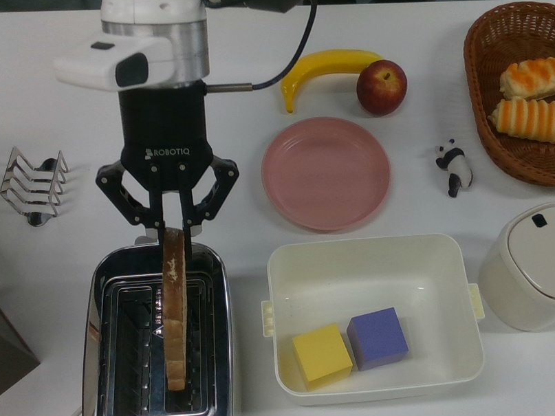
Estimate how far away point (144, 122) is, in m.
0.529
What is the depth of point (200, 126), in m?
0.553
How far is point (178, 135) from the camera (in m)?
0.537
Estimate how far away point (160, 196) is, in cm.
57.6
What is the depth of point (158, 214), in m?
0.588
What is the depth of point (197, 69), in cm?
52.3
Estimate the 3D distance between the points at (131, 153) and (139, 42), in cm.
11.4
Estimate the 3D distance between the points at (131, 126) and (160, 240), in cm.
11.9
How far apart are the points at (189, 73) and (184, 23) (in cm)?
4.0
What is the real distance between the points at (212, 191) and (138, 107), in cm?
11.2
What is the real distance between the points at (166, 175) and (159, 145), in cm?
4.4
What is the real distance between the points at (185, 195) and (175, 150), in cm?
4.4
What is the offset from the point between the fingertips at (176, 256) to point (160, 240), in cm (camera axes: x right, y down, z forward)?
-1.1, -1.7, -2.3
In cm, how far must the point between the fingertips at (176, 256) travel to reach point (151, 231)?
4.0
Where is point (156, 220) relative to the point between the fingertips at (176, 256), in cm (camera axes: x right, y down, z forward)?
-1.2, -3.6, -3.4
